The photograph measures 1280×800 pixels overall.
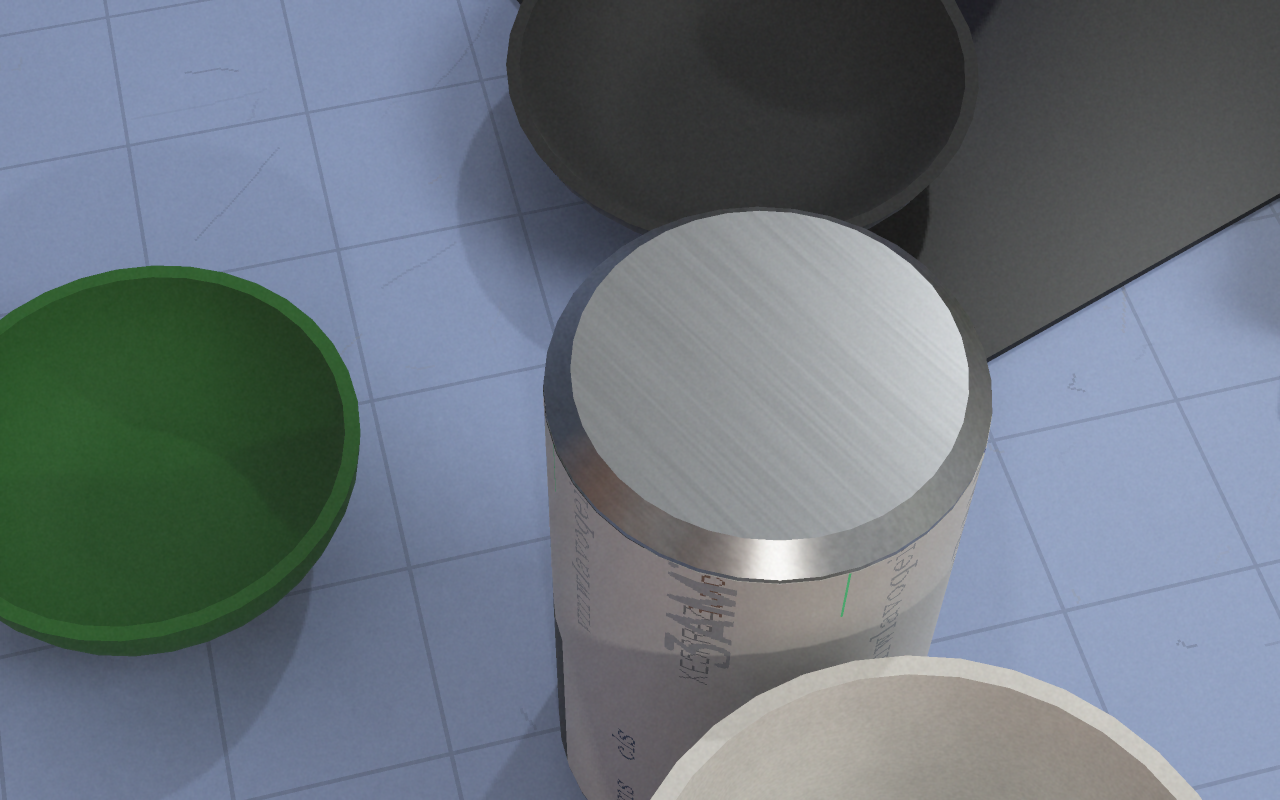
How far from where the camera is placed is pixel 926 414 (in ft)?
0.974

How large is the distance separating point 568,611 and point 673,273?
0.061m

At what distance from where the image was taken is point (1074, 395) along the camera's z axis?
17.56 inches

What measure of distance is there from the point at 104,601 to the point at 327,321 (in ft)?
0.266

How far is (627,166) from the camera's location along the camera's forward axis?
0.471 metres

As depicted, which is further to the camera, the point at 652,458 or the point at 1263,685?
the point at 1263,685

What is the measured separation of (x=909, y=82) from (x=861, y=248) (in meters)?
0.174

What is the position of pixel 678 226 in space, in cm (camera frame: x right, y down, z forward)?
(0.6, -2.6, 31.5)

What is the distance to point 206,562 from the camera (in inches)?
16.39

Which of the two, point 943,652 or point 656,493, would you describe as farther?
point 943,652

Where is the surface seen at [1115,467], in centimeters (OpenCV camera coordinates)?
(10.0, 1.4, 43.6)

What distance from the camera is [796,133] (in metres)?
0.478

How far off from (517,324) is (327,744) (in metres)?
0.105

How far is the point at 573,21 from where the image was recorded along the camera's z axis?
48.2 cm

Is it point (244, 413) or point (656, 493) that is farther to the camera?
point (244, 413)

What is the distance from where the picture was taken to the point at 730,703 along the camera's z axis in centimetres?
32.0

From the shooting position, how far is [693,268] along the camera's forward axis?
12.24 inches
